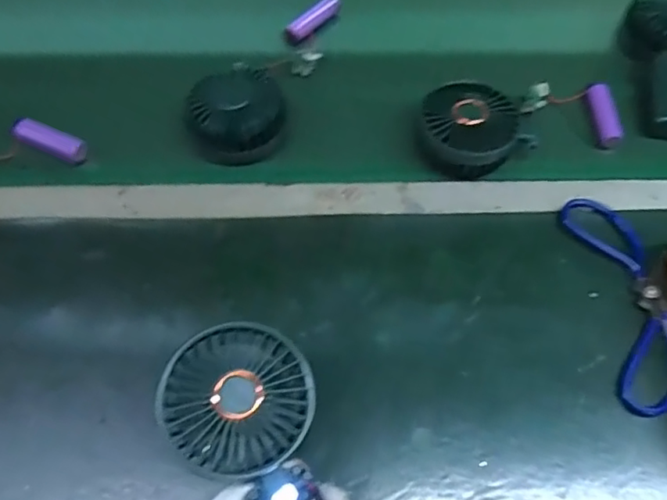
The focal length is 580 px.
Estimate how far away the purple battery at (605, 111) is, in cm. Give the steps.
Edges: (594, 83), (614, 146)
Physical size ~ 6.2 cm
Size in the image = sqrt((614 - 594)**2 + (146 - 83)**2) = 66 px
Depth = focal length * physical size / size in the image = 580 * 6.2 / 66 = 54.5 cm
